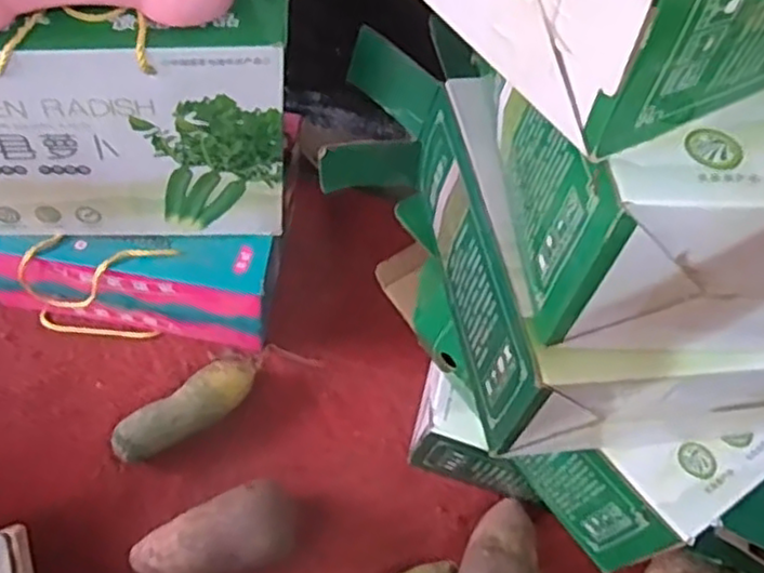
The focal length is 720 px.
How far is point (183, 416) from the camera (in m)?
0.784
